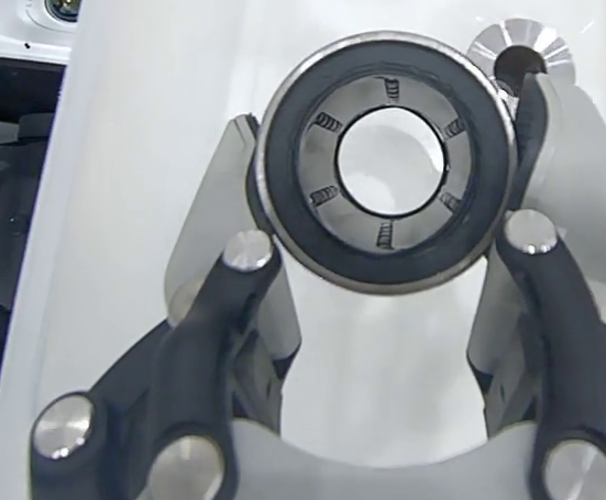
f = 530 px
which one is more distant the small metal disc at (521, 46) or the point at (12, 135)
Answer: The point at (12, 135).
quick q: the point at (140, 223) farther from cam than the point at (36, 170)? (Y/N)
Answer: N.
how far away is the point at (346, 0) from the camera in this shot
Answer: ~21.7 cm.
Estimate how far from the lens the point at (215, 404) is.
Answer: ~7.5 cm.
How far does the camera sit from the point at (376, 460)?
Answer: ~22.9 cm.
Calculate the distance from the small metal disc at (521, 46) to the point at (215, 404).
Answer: ~14.4 cm.
